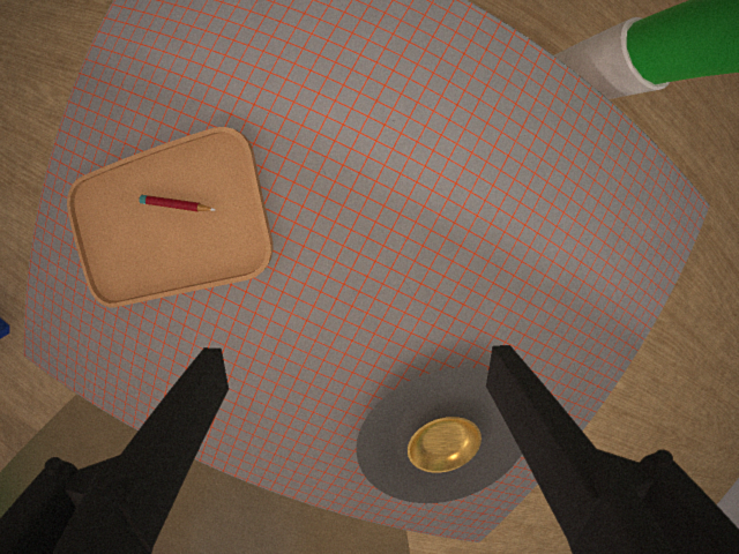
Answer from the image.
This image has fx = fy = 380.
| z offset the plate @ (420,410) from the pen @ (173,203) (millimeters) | 84 |
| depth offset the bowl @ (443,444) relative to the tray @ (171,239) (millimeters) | 77 |
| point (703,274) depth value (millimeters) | 1366 |
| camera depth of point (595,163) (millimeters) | 347 |
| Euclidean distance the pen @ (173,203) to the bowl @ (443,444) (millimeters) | 407 |
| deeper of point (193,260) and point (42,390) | point (42,390) |
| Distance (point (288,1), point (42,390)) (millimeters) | 2146 |
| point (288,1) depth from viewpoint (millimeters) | 292 |
